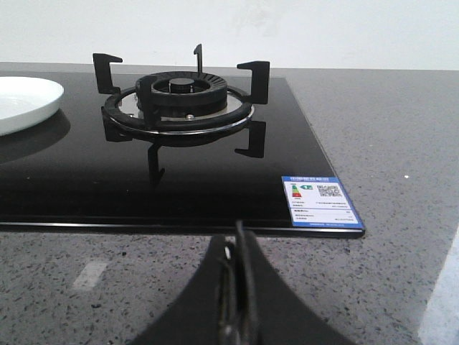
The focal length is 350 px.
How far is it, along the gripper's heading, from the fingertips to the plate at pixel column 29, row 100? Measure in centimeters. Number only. 34.5
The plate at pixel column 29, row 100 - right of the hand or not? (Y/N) N
